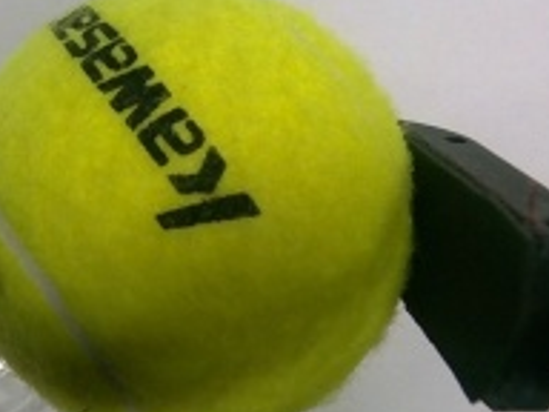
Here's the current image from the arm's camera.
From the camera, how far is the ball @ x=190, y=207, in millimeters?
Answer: 74 millimeters
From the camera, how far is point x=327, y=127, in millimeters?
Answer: 82 millimeters
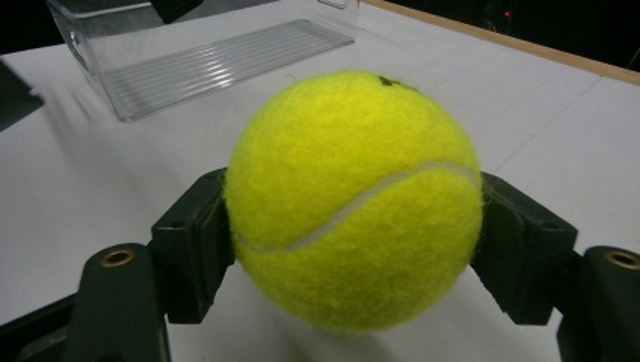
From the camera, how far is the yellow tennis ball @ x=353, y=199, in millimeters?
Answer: 53 millimeters
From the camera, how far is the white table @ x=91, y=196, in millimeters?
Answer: 177 millimeters
